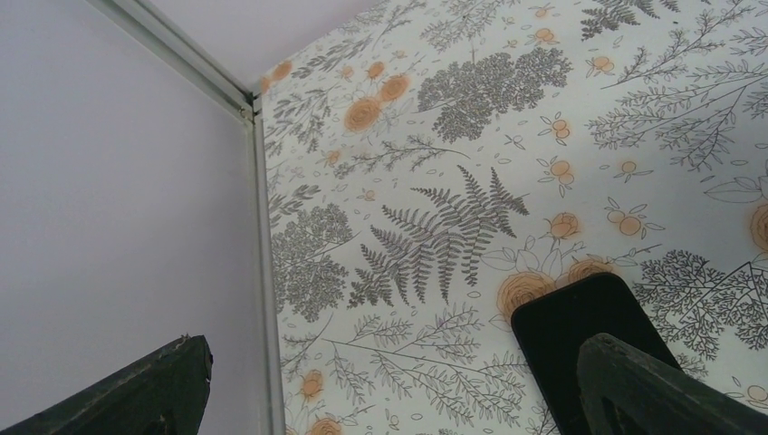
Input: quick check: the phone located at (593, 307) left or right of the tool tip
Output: right
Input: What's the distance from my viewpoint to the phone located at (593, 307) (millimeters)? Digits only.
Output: 231
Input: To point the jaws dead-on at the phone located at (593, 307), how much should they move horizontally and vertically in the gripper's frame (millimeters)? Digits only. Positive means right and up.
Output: (120, -75)
